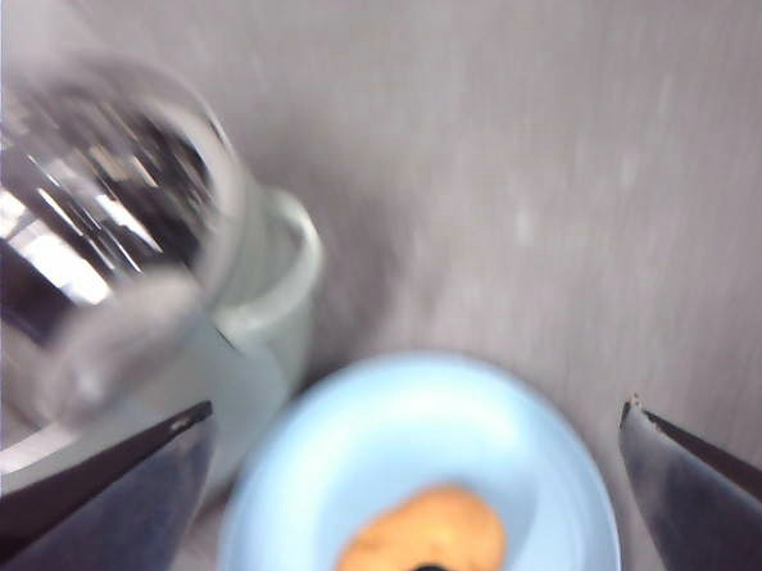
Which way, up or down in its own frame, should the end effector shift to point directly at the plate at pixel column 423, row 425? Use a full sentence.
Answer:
In the gripper frame, the vertical direction toward the plate at pixel column 423, row 425 is down.
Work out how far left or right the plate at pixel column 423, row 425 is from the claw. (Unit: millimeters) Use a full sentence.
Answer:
The left/right gap between the gripper fingers and the plate at pixel column 423, row 425 measures 2 mm to the right.
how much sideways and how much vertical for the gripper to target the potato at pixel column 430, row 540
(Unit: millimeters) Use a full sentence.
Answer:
Getting the TCP in line with the potato at pixel column 430, row 540 takes 4 mm to the right and 116 mm down.
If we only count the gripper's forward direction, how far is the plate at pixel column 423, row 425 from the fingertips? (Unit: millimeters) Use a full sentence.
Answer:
The forward offset of the plate at pixel column 423, row 425 from the gripper's fingertips along the approach axis is 174 mm.
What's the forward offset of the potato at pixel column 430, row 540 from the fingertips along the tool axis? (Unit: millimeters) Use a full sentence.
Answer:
Projected onto the approach axis, the distance from the fingertips to the potato at pixel column 430, row 540 comes to 85 mm.
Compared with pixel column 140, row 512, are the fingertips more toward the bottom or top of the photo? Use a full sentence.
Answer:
The fingertips are closer to the top edge than pixel column 140, row 512.
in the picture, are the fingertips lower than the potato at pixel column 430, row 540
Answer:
No.
